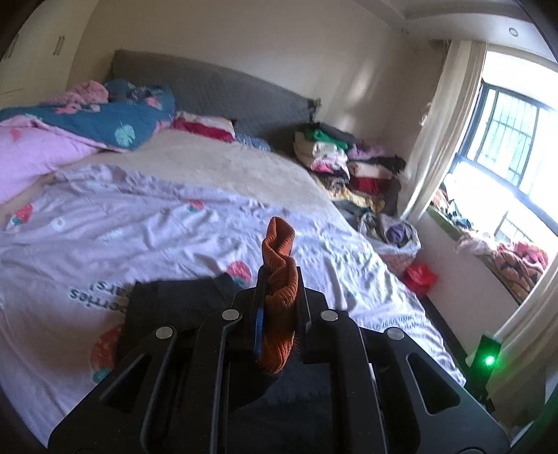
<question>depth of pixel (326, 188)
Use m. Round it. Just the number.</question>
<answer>1.6</answer>
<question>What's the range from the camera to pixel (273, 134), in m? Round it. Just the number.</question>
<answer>1.9</answer>
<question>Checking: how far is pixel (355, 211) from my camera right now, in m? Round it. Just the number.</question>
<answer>1.8</answer>
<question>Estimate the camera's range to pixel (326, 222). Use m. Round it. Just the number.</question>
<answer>0.8</answer>
